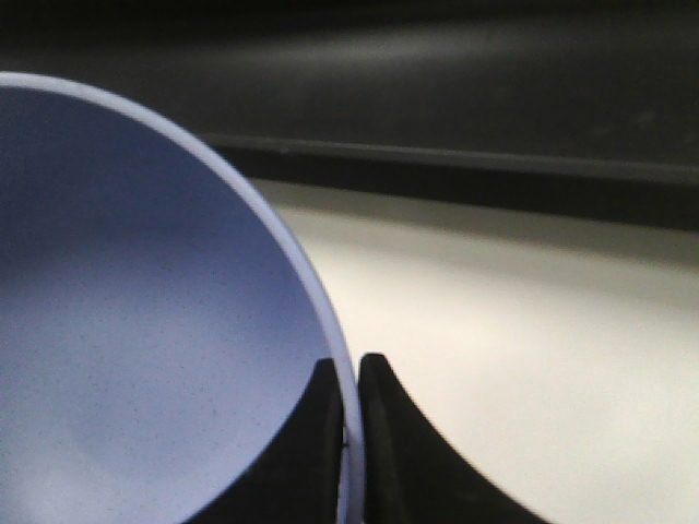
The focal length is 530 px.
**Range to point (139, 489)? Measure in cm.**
15.2 cm.

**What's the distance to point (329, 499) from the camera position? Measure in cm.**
6.5 cm.

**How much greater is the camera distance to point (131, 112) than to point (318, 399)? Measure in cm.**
2.3 cm.

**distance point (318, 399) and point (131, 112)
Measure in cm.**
7.3 cm.

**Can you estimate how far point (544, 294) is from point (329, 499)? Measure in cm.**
26.7 cm.

